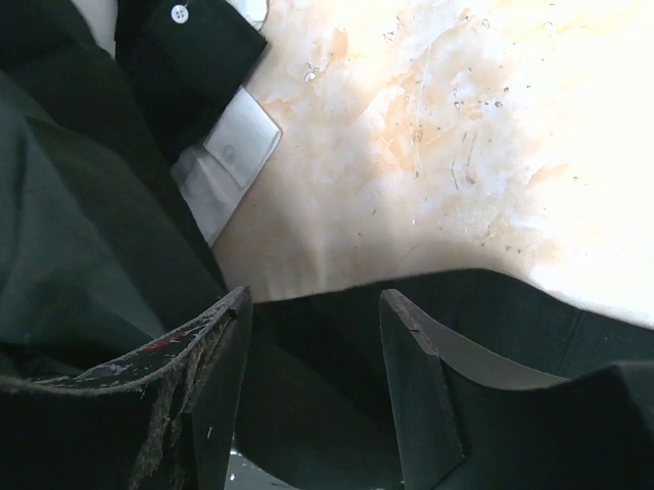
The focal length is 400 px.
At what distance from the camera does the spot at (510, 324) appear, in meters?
around 0.206 m
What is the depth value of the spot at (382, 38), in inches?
around 9.3 in
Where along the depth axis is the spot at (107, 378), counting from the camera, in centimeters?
around 7.3 cm
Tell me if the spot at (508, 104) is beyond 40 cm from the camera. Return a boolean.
false
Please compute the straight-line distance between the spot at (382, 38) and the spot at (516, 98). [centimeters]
around 8.8 cm
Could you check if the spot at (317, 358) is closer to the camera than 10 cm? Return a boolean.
false
